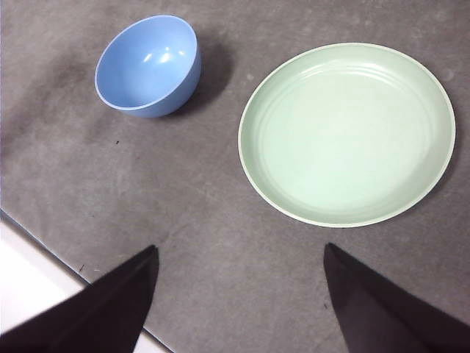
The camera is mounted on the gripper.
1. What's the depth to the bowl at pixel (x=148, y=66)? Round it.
44 cm
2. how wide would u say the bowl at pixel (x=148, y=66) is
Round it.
13 cm
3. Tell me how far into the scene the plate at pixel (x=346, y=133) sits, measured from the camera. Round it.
34 cm
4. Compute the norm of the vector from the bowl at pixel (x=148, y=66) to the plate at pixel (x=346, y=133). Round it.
27 cm
